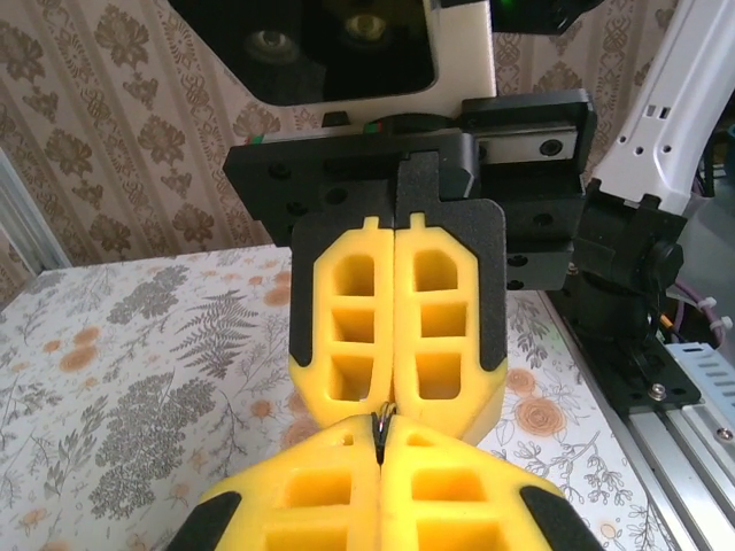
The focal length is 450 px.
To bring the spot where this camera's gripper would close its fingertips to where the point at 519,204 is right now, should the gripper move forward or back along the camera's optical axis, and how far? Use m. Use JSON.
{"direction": "forward", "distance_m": 0.036}

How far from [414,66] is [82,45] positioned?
65.6 cm

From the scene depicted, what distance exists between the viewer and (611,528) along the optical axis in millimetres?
298

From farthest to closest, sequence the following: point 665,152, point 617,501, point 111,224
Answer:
point 111,224 > point 665,152 > point 617,501

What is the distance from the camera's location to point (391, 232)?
10.9 centimetres

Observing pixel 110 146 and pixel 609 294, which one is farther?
pixel 110 146

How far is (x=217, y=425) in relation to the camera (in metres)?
0.409

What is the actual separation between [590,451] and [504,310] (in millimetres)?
311

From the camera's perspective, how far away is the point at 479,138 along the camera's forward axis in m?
0.121

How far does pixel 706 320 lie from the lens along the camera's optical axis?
0.441 meters

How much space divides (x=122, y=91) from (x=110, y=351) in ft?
1.151

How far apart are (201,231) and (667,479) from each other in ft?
2.213

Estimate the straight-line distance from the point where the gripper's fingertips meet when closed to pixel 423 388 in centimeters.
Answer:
1.9

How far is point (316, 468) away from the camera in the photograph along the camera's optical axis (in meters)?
0.072

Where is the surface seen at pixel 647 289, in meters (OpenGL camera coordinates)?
(0.223, -0.011, -0.358)

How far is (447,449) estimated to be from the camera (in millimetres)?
76

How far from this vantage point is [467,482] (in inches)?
2.81

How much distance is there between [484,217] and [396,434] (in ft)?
0.175

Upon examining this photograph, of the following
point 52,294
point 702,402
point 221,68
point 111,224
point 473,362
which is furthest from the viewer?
point 111,224

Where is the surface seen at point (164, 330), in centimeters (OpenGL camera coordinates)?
(-24.8, -6.4, -53.3)

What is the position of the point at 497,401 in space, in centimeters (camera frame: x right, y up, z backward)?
(2.8, -2.8, -10.0)

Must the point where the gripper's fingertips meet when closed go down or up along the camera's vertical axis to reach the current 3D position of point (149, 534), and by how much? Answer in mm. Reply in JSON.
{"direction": "down", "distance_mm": 160}

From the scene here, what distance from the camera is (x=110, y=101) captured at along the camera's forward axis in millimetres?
608

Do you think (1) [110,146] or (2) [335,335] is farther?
(1) [110,146]

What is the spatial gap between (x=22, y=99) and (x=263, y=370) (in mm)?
518

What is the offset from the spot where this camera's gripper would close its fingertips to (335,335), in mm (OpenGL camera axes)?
(-10, 20, -15)

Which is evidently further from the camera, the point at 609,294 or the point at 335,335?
the point at 609,294
